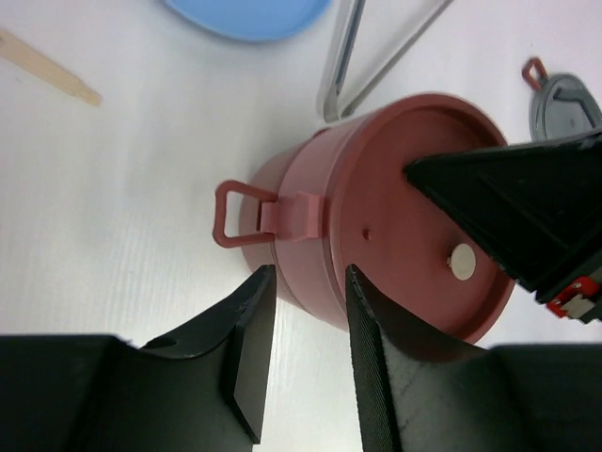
proximity winner the spot at (198,101) vs the spot at (204,408): spot at (204,408)
more distant of the spot at (291,47) / the spot at (496,98): spot at (496,98)
the spot at (217,307)-the spot at (156,193) closer to camera: spot at (217,307)
depth to the spot at (248,269) (mm): 322
point-to-point distance the spot at (291,47)–the spot at (198,101) (mm): 105
est. distance the spot at (217,307) to the spot at (496,98) (mm): 497
